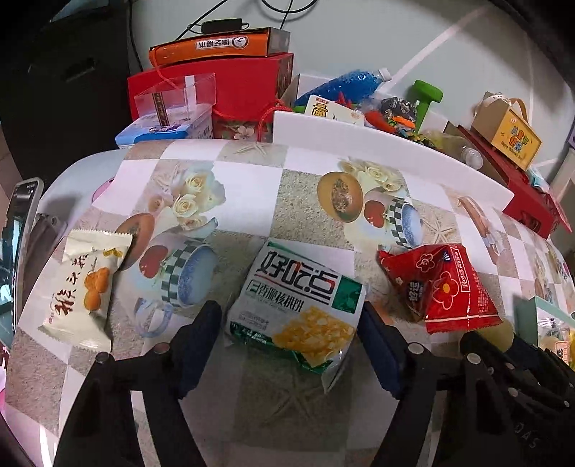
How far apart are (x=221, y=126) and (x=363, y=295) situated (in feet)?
1.227

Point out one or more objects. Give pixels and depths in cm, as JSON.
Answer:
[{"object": "tablecloth", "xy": [244, 201], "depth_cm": 16.6}, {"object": "red triangular foil pouch", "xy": [446, 287], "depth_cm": 9.0}, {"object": "green-and-white crinkled biscuit packet", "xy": [297, 309], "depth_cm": 10.1}]

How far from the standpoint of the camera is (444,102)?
365 millimetres

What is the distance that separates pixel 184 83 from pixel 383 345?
1.391ft

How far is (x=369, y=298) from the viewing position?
13.6 cm

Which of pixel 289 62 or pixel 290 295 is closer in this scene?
pixel 290 295

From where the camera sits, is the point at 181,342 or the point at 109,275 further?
the point at 109,275

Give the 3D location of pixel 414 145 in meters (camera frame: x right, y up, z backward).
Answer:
(0.153, 0.122, -0.213)

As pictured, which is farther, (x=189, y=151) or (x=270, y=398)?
(x=189, y=151)

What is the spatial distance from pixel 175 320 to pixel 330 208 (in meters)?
0.136

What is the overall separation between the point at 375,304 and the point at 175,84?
1.393ft

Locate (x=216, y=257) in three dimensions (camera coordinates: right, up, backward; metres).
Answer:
(-0.047, -0.007, -0.142)

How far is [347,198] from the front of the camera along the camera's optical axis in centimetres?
17.6

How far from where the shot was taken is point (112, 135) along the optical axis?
0.288m

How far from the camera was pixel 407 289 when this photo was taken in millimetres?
126

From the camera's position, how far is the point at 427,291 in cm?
10.0

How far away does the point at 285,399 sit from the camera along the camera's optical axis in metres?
0.097

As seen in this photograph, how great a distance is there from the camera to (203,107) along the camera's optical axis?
0.957 feet
